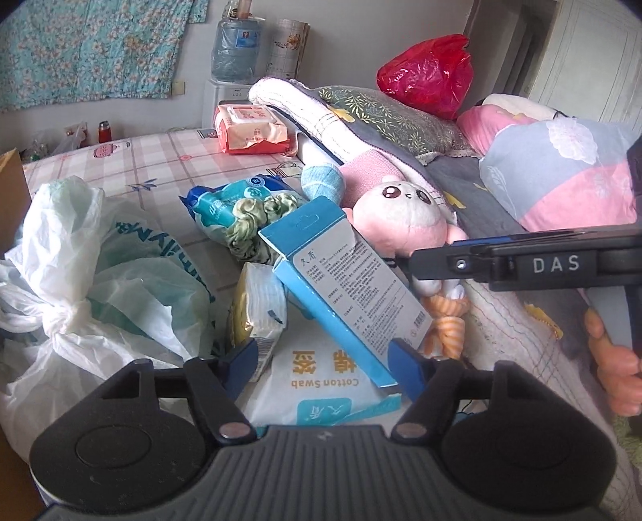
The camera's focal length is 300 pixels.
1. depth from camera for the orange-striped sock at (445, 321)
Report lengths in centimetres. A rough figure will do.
23 centimetres
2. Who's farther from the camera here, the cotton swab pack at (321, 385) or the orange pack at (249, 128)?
The orange pack
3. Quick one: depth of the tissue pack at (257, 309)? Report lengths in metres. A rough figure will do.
0.17 metres
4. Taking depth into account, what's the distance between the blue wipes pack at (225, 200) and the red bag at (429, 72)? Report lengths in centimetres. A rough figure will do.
63 centimetres
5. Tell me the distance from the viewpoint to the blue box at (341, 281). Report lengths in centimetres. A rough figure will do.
20 centimetres
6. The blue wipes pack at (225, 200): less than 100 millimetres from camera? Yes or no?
No
